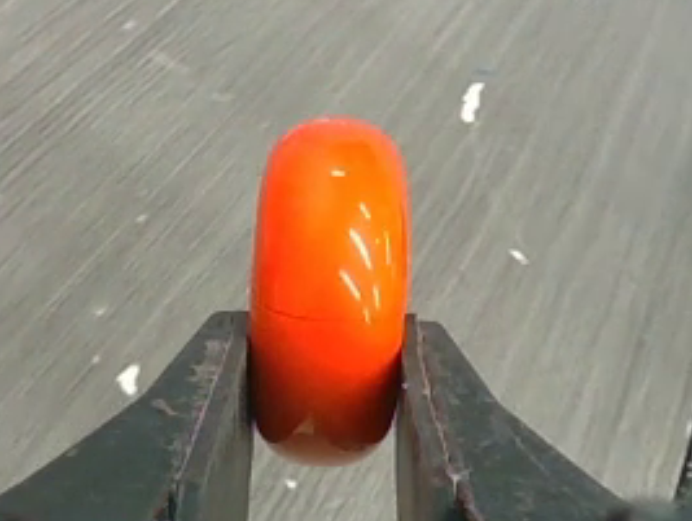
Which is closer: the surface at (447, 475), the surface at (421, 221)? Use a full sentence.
When the surface at (447, 475) and the surface at (421, 221) are compared by distance to the camera, the closer is the surface at (447, 475).
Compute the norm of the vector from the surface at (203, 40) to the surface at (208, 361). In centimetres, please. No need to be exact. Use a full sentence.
distance from the surface at (203, 40) to the surface at (208, 361) is roughly 34 centimeters
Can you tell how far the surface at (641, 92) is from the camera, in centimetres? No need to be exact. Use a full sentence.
Measured from the camera, the surface at (641, 92) is 55 centimeters away.
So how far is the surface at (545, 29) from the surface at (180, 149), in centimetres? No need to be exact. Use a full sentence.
A string stretched from the surface at (545, 29) to the surface at (180, 149) would measure 25 centimeters.
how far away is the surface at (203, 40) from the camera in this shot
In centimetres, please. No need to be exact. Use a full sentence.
The surface at (203, 40) has a depth from the camera of 44 centimeters.
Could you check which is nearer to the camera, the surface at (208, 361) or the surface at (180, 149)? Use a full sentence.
When the surface at (208, 361) and the surface at (180, 149) are compared by distance to the camera, the closer is the surface at (208, 361).
